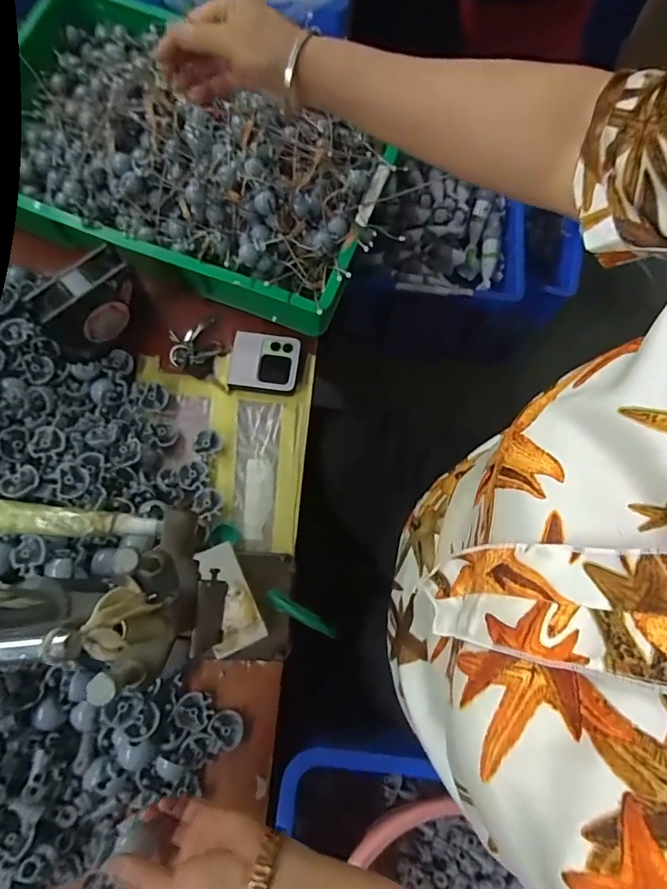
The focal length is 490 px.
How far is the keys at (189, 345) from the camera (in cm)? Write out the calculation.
Edges: (169, 361), (223, 346)
Real span across the view ≈ 7.3 cm
Apparent span = √((223 - 169)² + (361 - 346)²) = 56 px
Depth = focal length · real span / apparent span = 490 · 7.3 / 56 = 63.9 cm
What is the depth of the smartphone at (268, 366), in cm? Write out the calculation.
Edges: (229, 359), (299, 369)
Real span across the view ≈ 9.1 cm
Apparent span = √((299 - 229)² + (369 - 359)²) = 71 px
Depth = focal length · real span / apparent span = 490 · 9.1 / 71 = 62.8 cm
